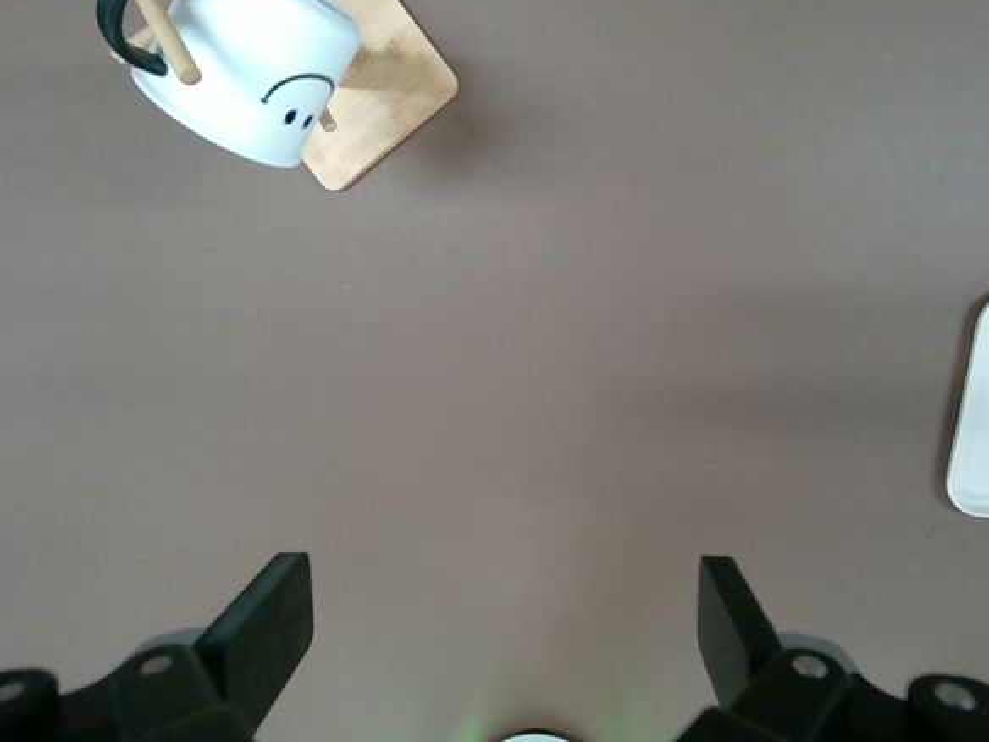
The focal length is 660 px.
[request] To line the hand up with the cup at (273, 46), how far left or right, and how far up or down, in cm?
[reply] left: 12.2, then up: 19.1
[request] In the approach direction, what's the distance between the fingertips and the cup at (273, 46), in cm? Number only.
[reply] 16.8
